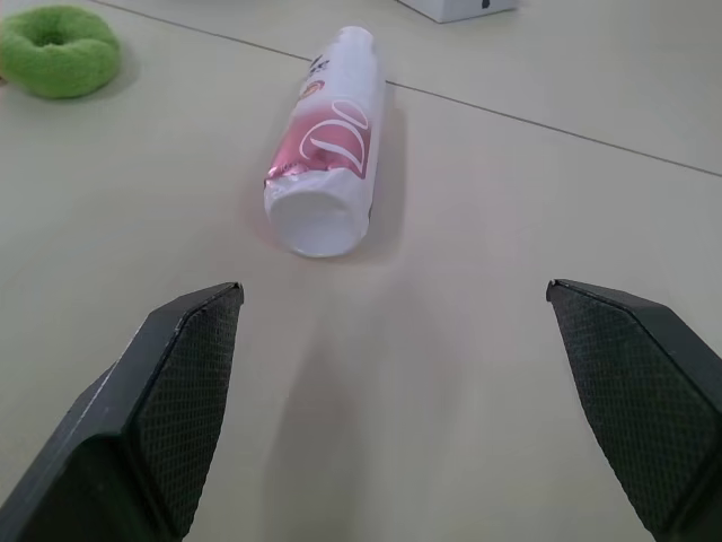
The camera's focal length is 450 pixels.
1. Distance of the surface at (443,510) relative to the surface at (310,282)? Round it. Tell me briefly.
Somewhere around 8 centimeters.
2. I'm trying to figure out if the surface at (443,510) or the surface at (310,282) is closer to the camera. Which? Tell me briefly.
The surface at (443,510) is closer to the camera.
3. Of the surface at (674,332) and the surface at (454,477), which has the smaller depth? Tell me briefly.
The surface at (674,332) is closer.
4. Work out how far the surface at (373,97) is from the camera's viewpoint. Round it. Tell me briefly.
It's about 19 centimeters away.
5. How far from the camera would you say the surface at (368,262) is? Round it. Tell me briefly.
16 centimeters.
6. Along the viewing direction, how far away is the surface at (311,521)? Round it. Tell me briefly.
Close to 10 centimeters.
